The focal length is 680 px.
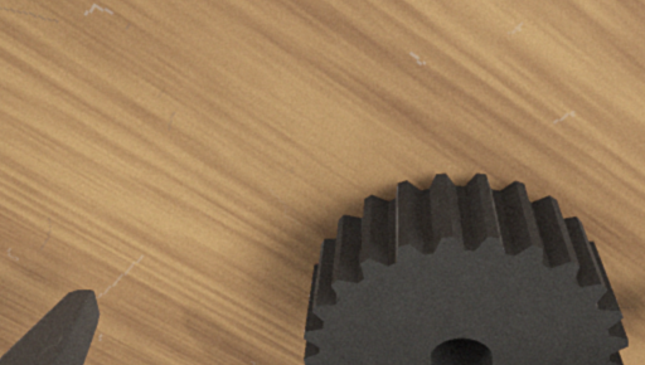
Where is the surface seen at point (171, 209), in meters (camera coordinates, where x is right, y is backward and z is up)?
(-0.025, -0.113, -0.004)

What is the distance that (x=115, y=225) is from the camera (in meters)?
0.116

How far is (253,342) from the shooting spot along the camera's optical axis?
13.0 centimetres

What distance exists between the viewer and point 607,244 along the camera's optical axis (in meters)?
0.109

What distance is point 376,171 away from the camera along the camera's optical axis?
0.345 ft

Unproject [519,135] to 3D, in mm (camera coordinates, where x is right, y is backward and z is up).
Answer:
(29, -99, 7)

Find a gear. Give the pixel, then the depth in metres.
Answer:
(462, 296), 0.098 metres

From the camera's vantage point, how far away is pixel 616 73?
92 mm

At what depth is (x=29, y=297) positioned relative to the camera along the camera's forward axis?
128mm

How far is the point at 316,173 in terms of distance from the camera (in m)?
0.106

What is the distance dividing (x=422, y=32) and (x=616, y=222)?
0.146ft

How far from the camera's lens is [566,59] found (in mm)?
92
